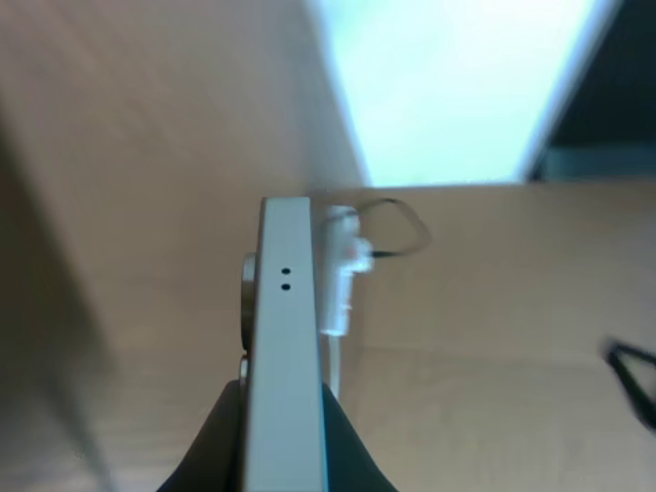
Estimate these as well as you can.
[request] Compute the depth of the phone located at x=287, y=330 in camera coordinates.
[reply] 77mm.
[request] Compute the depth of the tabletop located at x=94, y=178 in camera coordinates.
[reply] 204mm.
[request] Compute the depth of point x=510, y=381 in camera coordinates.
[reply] 992mm.
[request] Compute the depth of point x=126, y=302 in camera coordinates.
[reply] 229mm.
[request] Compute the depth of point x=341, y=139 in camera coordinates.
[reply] 811mm.
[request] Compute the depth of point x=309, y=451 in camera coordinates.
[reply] 60mm.
